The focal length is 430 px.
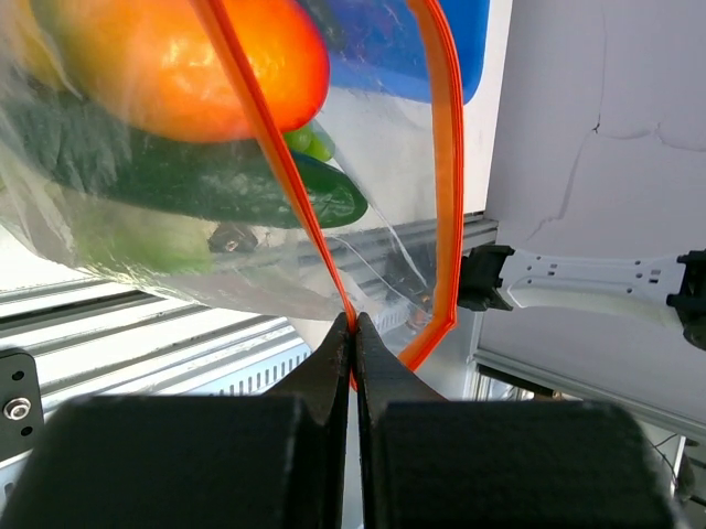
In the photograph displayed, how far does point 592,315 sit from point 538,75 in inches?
18.04

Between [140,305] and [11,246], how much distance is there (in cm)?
9.2

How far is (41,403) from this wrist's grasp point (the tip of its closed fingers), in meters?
0.256

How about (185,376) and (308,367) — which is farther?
(185,376)

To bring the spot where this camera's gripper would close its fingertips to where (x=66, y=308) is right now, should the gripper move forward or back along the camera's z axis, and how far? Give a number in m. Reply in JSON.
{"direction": "forward", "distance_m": 0.135}

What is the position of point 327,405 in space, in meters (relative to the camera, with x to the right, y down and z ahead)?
(-0.005, 0.024, 0.072)

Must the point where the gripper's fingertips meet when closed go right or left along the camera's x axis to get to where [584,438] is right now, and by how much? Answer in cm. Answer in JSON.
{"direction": "right", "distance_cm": 1.8}

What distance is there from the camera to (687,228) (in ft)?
2.260

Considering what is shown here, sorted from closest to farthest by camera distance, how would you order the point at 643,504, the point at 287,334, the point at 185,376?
the point at 643,504, the point at 185,376, the point at 287,334

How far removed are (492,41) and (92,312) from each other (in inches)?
27.85

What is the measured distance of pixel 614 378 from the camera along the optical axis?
0.791 metres

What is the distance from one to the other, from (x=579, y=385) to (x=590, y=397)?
2.8cm

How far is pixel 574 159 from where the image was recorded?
2.532 ft

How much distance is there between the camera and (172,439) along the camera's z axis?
0.030 metres

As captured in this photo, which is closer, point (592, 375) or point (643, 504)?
point (643, 504)

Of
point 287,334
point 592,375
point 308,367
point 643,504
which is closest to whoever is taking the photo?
point 643,504

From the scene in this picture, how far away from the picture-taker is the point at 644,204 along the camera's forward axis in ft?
2.355

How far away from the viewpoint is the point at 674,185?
68.9cm

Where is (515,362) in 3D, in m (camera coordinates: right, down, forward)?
(0.335, 0.209, 0.895)

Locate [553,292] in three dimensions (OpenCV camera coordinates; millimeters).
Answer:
(226, 34, 489)

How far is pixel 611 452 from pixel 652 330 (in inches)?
34.49

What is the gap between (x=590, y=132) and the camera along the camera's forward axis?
2.452ft

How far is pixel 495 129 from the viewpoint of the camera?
2.766 ft

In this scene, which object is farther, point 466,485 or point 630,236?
point 630,236

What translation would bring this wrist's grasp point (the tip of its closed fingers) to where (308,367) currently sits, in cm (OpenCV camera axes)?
(-0.9, 0.5, -5.5)

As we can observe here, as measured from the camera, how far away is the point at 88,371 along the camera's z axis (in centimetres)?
30.0

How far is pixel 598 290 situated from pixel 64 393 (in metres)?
0.492
